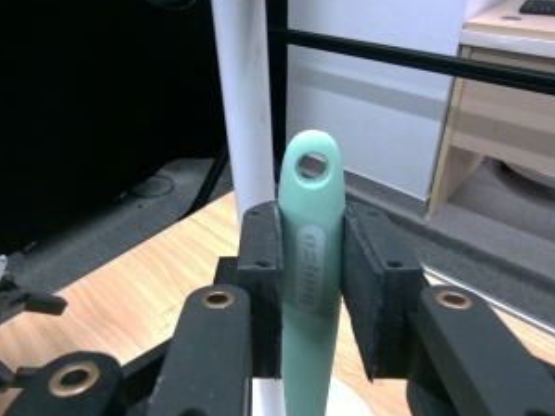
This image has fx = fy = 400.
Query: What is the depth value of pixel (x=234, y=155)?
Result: In this image, the depth of pixel (x=234, y=155) is roughly 0.176 metres.
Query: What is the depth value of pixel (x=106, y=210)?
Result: In this image, the depth of pixel (x=106, y=210) is roughly 1.779 metres.
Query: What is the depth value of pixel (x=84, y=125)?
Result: In this image, the depth of pixel (x=84, y=125) is roughly 1.460 metres.
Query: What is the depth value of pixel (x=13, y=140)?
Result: In this image, the depth of pixel (x=13, y=140) is roughly 1.292 metres.
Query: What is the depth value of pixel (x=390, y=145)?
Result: In this image, the depth of pixel (x=390, y=145) is roughly 1.609 metres.
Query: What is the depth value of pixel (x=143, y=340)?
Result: In this image, the depth of pixel (x=143, y=340) is roughly 0.494 metres.
